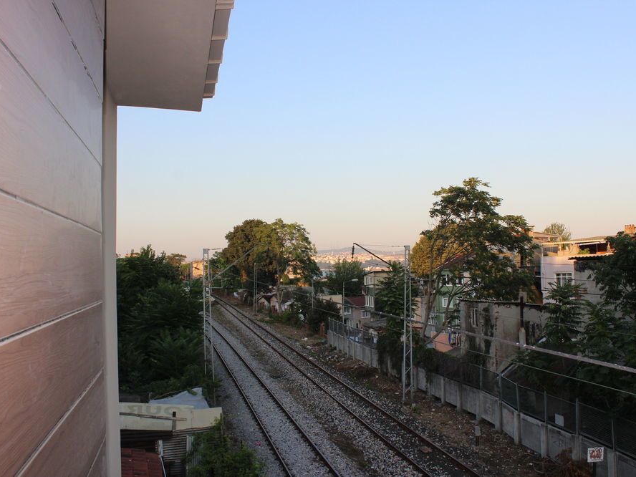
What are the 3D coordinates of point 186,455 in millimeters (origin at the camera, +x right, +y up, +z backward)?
(-3742, -6193, -13585)

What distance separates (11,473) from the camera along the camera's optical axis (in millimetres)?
1424

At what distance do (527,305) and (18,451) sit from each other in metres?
28.5

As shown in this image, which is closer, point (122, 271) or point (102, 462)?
point (102, 462)

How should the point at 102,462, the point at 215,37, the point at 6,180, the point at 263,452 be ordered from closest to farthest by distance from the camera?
the point at 6,180 < the point at 102,462 < the point at 215,37 < the point at 263,452

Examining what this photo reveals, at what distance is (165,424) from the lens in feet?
44.9

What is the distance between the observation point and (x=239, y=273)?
205ft

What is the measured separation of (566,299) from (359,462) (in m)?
9.84

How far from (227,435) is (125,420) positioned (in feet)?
10.7

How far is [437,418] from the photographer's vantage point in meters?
18.7

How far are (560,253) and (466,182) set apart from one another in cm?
1377

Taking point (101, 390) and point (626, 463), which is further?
point (626, 463)

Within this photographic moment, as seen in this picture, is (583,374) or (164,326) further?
(164,326)

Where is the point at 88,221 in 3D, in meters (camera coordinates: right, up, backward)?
(-1.29, 0.09, -2.69)

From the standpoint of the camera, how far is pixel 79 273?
7.85 ft

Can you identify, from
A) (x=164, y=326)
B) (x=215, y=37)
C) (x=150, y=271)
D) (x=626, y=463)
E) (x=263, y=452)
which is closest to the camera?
(x=215, y=37)

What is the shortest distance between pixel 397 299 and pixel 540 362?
10.2 meters

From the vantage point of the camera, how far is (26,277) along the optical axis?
5.13 feet

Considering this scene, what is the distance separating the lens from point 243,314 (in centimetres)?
4755

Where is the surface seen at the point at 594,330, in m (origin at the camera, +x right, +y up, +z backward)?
(8.41, -2.80, -14.45)

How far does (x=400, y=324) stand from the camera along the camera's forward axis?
83.6ft

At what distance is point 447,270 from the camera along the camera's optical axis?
26.0m

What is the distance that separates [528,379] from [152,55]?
17247 millimetres
